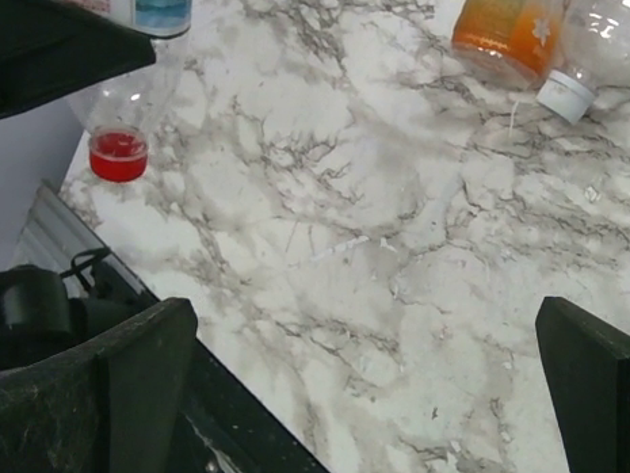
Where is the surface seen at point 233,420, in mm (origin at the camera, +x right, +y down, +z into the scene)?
(-70, 164, 535)

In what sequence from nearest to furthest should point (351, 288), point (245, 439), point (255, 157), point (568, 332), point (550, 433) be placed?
point (568, 332) < point (550, 433) < point (351, 288) < point (245, 439) < point (255, 157)

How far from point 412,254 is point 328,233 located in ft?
0.278

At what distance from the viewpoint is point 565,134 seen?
0.371 metres

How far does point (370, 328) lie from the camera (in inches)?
17.80

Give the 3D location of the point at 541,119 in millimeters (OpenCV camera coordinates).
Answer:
(154, -79, 383)

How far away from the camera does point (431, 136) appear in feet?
1.440

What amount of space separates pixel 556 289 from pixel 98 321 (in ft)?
1.406

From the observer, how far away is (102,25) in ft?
0.933

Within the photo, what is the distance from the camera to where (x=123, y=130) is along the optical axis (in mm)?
348

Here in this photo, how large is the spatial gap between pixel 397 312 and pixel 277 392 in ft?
0.452

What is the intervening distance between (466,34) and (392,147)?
0.122m

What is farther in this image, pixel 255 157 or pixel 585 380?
pixel 255 157

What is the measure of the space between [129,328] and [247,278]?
428 mm

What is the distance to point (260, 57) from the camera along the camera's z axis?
0.579m

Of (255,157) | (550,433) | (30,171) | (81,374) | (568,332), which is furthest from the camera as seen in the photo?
(30,171)

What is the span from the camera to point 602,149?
353 millimetres

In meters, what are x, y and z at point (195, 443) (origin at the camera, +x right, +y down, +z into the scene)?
(-0.108, 0.191, 0.559)

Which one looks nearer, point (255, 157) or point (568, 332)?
point (568, 332)

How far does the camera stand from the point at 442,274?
1.369 ft

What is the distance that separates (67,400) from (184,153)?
560 mm

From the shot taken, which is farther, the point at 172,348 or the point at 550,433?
the point at 550,433

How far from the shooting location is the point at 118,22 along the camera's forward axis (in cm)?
28.9
